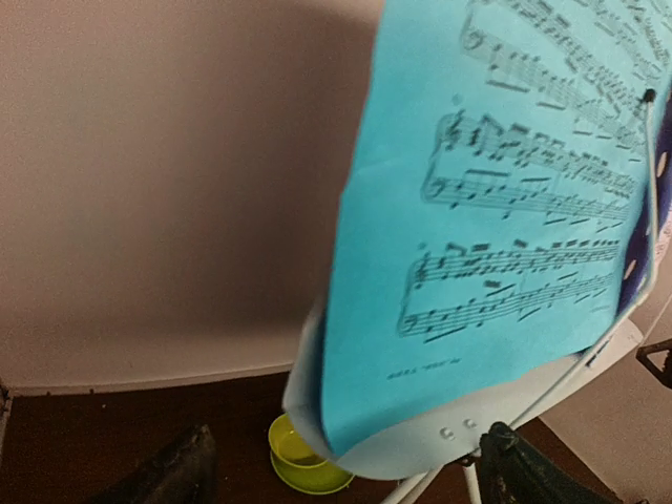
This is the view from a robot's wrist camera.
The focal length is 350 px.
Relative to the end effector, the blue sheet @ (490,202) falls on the right.
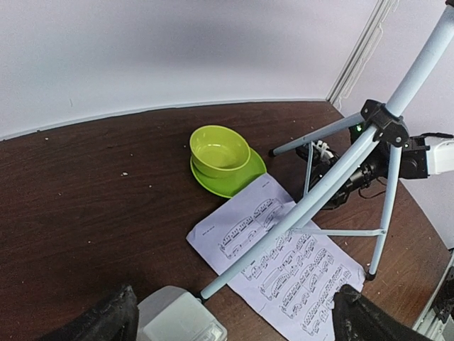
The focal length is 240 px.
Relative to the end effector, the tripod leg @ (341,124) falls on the right.
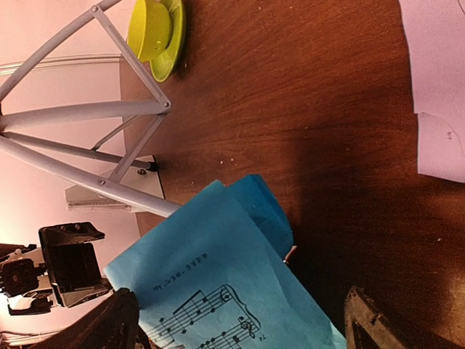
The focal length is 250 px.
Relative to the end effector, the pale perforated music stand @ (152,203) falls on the left.
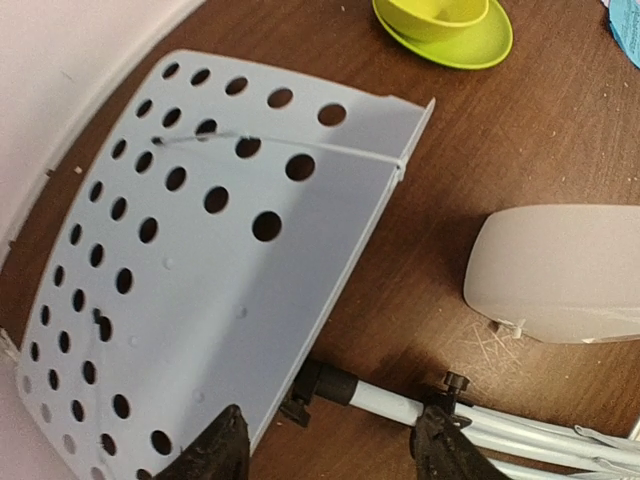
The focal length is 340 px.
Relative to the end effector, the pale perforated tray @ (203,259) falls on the left.
